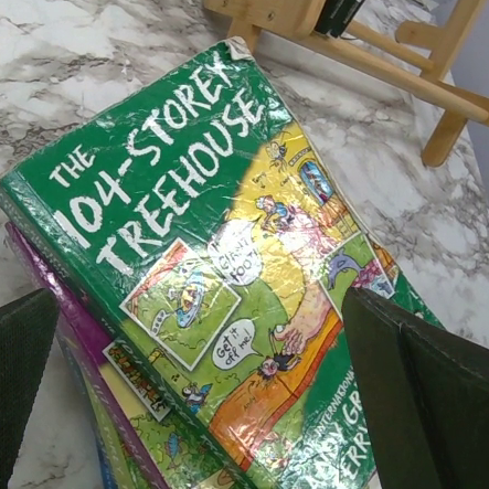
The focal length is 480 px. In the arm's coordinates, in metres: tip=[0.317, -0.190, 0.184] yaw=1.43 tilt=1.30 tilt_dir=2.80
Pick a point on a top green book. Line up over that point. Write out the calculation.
Top green book: at (180, 208)
Going straight down, the gripper lands at: (137, 318)
Error right in the picture ≈ 0.013 m
Error up in the picture ≈ 0.047 m
Picture right, in the arm's axes = (cos(yaw), sin(yaw)) = (cos(1.43), sin(1.43)) = (0.140, 0.990)
Picture up, in the arm's axes = (-sin(yaw), cos(yaw)) = (-0.990, 0.140)
Move = error right * picture right + error up * picture up = 0.013 * (0.140, 0.990) + 0.047 * (-0.990, 0.140) = (-0.045, 0.019) m
Goal = tip + move = (0.317, -0.190) + (-0.045, 0.019) = (0.272, -0.171) m
Distance to move = sqrt((-0.045)^2 + 0.019^2) = 0.049 m
Lined up before the move (within 0.02 m)? 0.049 >= 0.02, so no
